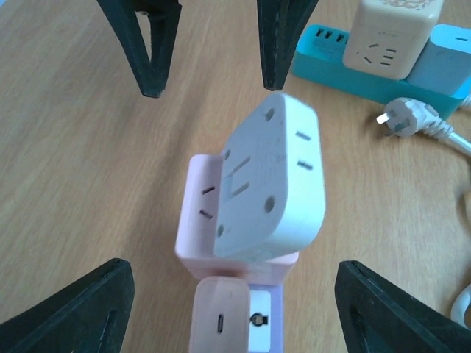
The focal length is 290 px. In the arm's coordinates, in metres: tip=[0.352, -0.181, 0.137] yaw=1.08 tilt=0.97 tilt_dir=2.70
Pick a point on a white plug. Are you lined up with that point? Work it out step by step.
White plug: pixel (272, 196)
Going straight down, the gripper lands at: (243, 295)
Error right in the picture ≈ 0.013 m
Error up in the picture ≈ 0.025 m
Picture right, in the arm's axes = (cos(yaw), sin(yaw)) = (cos(1.08), sin(1.08)) = (0.471, 0.882)
Picture up, in the arm's axes = (-sin(yaw), cos(yaw)) = (-0.882, 0.471)
Move = error right · picture right + error up · picture up = 0.013 · (0.471, 0.882) + 0.025 · (-0.882, 0.471) = (-0.016, 0.023) m
Target = tip + move = (0.352, -0.181) + (-0.016, 0.023) = (0.336, -0.158) m
Length of the move = √((-0.016)² + 0.023²) = 0.028 m
Lined up (within 0.02 m)? 0.028 ≥ 0.02, so no
